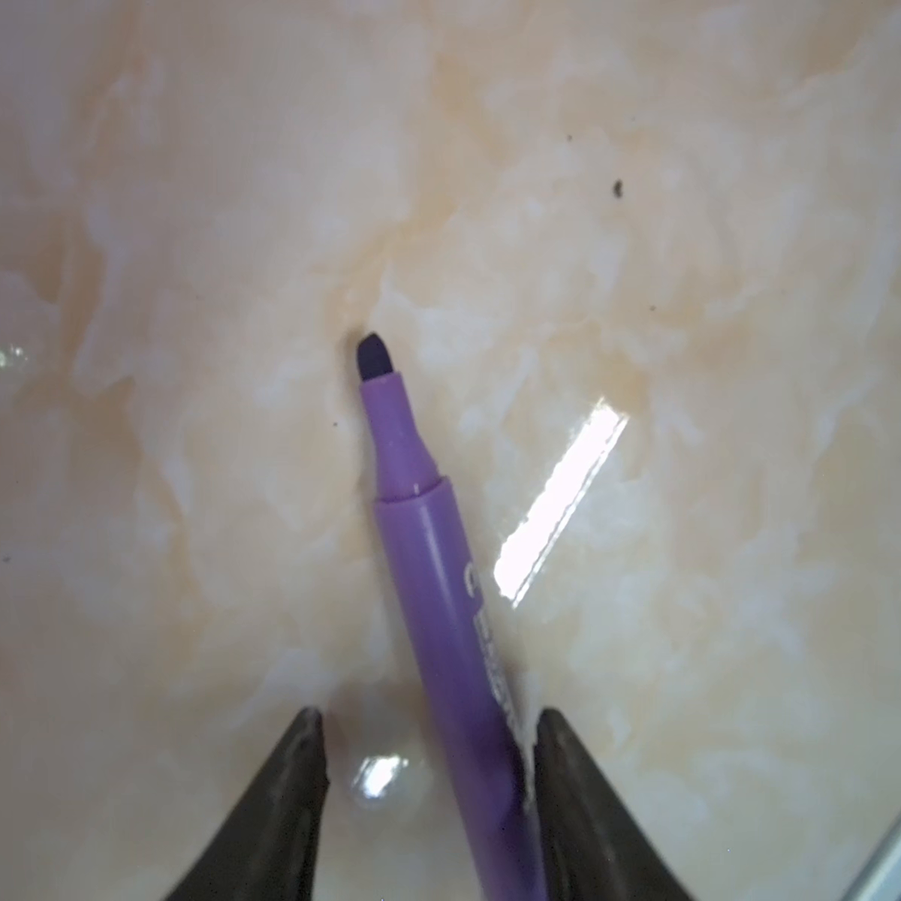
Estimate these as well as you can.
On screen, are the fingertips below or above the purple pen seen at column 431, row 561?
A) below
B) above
A
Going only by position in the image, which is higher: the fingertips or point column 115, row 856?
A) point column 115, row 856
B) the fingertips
B
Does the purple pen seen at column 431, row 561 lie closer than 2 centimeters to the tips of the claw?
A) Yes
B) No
B
